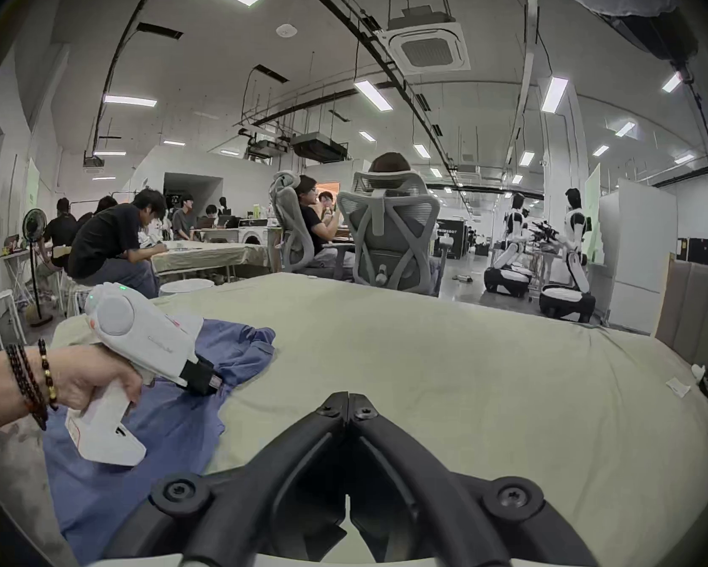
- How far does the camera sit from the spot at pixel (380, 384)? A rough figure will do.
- 38 cm.
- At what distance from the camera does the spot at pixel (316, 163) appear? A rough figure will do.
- 722 cm.
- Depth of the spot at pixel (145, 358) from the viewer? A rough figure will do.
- 18 cm.
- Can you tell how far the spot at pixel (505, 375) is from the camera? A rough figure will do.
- 39 cm.
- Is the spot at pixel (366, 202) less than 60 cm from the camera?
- Nope.
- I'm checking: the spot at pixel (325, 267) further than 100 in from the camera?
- Nope.
